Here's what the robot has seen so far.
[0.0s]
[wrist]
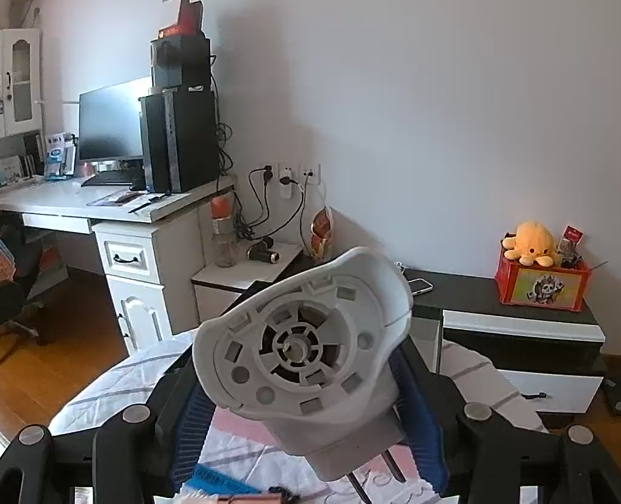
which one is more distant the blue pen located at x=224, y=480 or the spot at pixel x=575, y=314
The spot at pixel x=575, y=314

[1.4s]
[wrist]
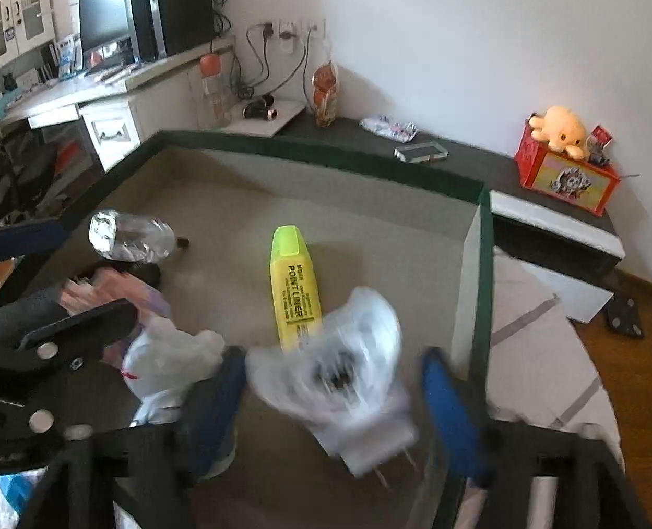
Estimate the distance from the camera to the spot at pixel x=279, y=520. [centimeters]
Approx. 10.9 cm

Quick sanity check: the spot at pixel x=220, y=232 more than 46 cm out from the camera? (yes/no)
No

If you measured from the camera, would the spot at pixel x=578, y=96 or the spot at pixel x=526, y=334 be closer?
The spot at pixel x=526, y=334

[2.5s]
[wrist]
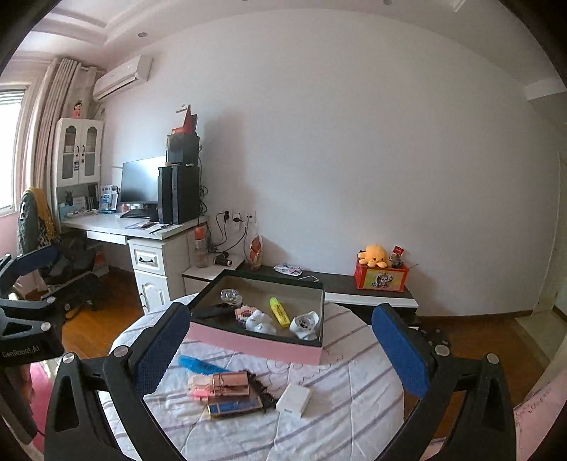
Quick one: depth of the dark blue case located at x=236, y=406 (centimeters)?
Approx. 24.3 cm

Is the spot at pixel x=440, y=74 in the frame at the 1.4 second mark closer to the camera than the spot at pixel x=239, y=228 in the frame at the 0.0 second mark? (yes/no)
Yes

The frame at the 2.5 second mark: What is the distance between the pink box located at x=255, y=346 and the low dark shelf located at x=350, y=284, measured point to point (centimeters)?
Approx. 109.8 cm

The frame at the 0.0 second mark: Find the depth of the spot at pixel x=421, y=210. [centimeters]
Approx. 133.1 cm

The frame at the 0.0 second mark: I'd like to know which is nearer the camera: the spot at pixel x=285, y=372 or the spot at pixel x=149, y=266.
The spot at pixel x=285, y=372

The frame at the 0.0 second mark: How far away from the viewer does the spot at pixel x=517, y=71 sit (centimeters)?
Approx. 104.2 cm

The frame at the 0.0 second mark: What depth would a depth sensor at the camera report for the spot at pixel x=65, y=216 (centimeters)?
Approx. 119.3 cm

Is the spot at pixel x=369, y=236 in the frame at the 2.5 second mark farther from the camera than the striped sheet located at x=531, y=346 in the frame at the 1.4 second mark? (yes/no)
Yes

